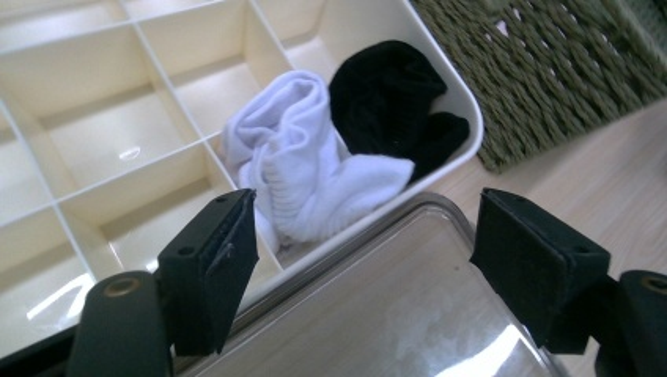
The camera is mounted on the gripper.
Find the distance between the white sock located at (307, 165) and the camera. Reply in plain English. It's 135 mm away.
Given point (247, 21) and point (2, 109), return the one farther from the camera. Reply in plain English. Point (247, 21).
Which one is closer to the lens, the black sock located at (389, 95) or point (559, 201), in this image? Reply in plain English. It looks like the black sock located at (389, 95) is nearer.
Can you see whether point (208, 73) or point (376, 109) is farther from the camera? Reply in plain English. Point (208, 73), by depth.
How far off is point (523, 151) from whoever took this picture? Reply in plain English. It's 227 mm away.
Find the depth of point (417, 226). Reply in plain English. About 222 mm.
